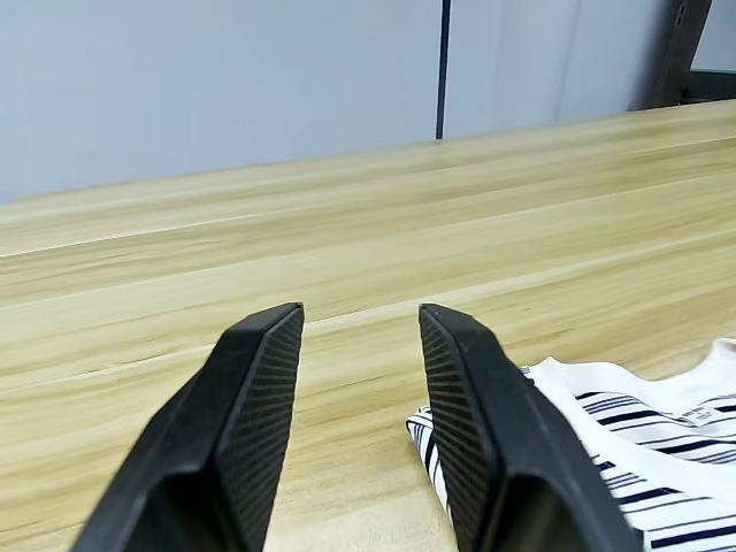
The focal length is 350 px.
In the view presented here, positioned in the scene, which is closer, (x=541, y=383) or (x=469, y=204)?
(x=541, y=383)

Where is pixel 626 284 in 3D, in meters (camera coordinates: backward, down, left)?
(-0.304, -0.009, -0.223)

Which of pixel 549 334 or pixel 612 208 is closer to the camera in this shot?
pixel 549 334

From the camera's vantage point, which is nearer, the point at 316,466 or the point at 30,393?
the point at 316,466

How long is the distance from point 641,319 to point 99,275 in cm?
50.6

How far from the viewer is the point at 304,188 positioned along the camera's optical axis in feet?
1.84

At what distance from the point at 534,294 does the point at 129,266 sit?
415 millimetres

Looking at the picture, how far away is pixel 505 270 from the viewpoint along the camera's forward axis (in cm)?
33.3

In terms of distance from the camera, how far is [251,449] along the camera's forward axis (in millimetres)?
63

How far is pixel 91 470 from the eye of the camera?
19.4 centimetres

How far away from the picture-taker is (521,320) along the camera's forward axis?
0.27 metres

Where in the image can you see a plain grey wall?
[229, 82]

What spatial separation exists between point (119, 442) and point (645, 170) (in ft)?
2.33

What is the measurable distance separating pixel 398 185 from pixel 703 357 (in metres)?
0.42

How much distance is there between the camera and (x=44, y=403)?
9.22 inches

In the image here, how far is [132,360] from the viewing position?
0.26 meters

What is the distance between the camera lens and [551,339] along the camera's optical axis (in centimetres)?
25.6

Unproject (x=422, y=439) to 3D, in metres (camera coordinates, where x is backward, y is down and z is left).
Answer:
(-0.185, 0.077, -0.028)
